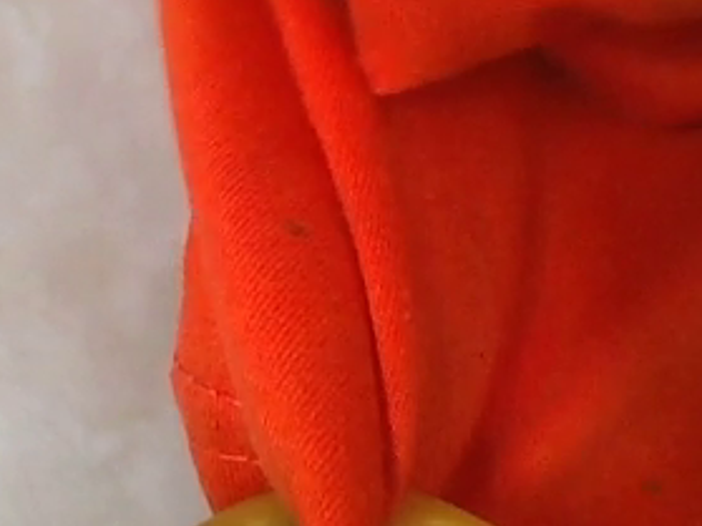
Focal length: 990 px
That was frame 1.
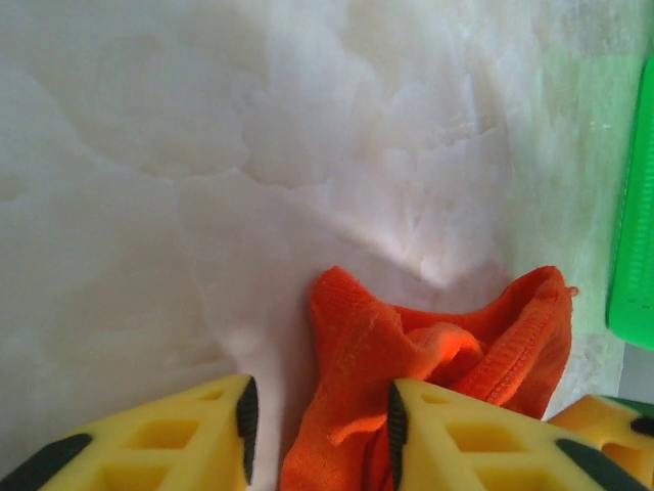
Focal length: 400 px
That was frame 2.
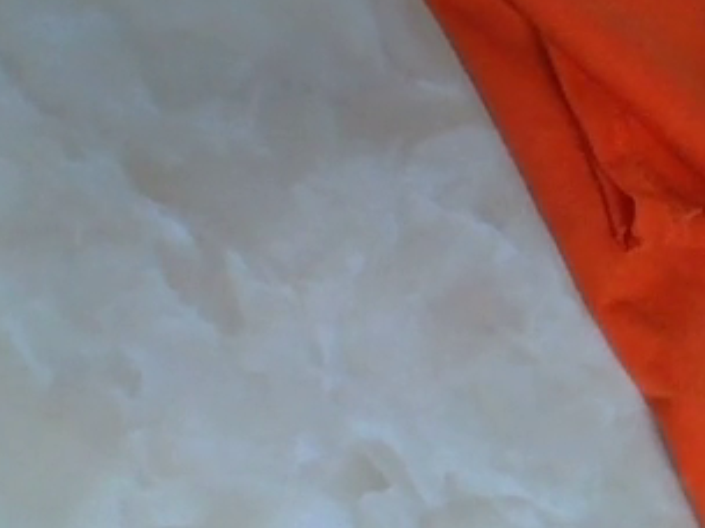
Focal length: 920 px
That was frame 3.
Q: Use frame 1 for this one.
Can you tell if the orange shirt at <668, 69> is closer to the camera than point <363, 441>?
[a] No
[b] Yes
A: a
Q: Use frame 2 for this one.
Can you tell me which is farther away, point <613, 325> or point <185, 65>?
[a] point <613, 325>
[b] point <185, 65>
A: a
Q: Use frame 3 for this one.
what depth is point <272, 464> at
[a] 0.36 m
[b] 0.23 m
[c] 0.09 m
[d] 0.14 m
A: b
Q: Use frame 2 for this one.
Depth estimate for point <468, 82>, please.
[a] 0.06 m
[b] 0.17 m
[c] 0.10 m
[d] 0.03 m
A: b
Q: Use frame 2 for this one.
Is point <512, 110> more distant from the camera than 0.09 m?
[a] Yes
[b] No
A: a
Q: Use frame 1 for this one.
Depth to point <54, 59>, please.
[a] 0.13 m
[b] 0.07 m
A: a
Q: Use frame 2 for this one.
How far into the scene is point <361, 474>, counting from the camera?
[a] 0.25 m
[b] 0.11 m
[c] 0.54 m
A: b
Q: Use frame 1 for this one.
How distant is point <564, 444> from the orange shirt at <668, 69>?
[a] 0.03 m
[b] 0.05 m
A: b
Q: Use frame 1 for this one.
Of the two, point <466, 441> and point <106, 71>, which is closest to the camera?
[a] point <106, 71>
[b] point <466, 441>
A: b
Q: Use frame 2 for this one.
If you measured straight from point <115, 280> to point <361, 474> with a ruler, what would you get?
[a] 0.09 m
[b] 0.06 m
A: a
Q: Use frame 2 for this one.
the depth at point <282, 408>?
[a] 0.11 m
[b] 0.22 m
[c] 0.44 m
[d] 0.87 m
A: a
